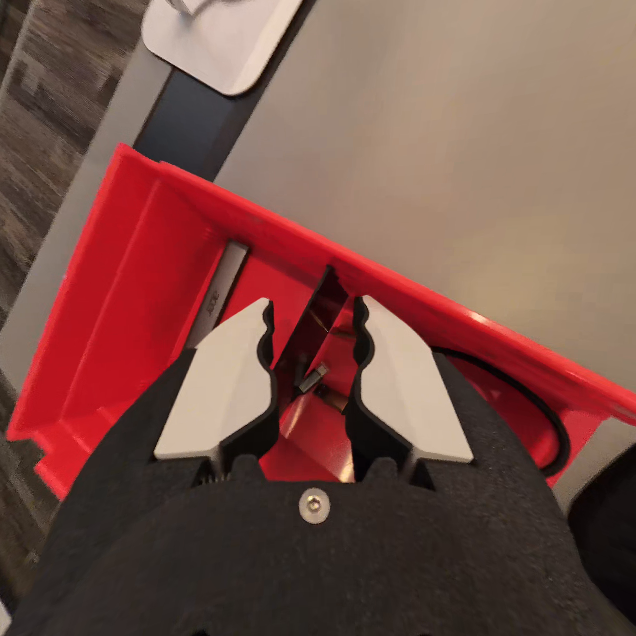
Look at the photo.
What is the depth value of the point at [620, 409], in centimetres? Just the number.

9.5

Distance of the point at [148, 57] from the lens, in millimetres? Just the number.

285

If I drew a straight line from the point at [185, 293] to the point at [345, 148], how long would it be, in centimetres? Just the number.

18.4

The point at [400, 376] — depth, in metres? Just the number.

0.083

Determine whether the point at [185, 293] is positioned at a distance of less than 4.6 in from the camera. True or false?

False

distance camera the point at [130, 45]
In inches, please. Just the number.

50.0

